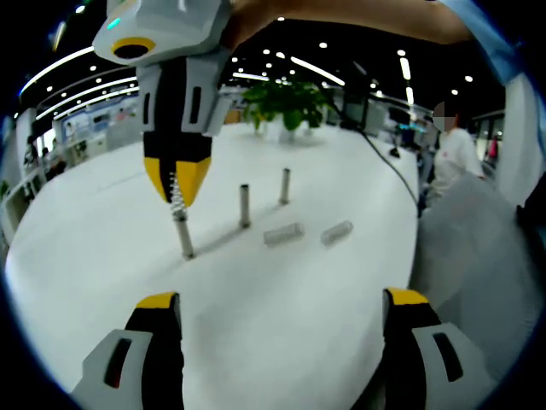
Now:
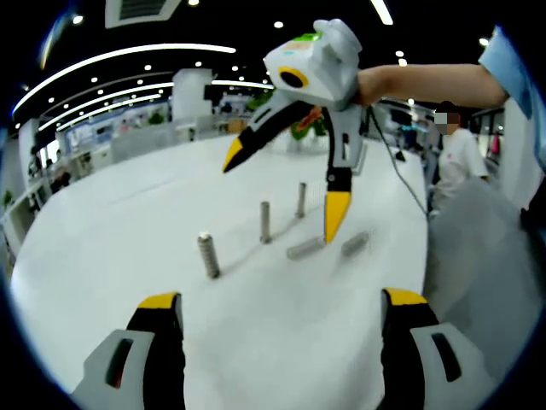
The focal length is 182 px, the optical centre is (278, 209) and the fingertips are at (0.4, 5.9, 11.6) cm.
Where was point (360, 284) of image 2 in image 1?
[343, 273]
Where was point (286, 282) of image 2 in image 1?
[261, 266]
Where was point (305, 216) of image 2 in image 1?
[289, 203]
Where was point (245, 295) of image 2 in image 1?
[218, 276]
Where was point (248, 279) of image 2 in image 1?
[223, 261]
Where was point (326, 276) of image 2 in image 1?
[305, 263]
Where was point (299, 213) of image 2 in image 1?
[283, 199]
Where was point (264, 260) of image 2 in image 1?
[242, 243]
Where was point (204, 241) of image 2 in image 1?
[179, 219]
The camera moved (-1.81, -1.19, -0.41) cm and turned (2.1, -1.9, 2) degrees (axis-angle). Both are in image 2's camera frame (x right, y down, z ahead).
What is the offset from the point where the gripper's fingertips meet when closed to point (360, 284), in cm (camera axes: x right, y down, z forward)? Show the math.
Match in image 1: (343, 273)
Lens distortion: too large to triangulate
Depth ≈ 18.1 cm
Right of the camera ≈ 9.4 cm
Down from the camera ≈ 8.6 cm
From the fingertips = (right, down, depth) - fingertips = (9.4, 8.6, 18.1) - (0.4, 5.9, 11.6) = (9.0, 2.7, 6.5) cm
Would the fingertips close on that exact spot? no
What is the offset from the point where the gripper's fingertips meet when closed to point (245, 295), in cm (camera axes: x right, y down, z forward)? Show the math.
Match in image 1: (218, 276)
Lens distortion: too large to triangulate
Depth ≈ 16.9 cm
Right of the camera ≈ -3.4 cm
Down from the camera ≈ 8.8 cm
From the fingertips = (right, down, depth) - fingertips = (-3.4, 8.8, 16.9) - (0.4, 5.9, 11.6) = (-3.8, 2.9, 5.3) cm
Would the fingertips close on that exact spot? no
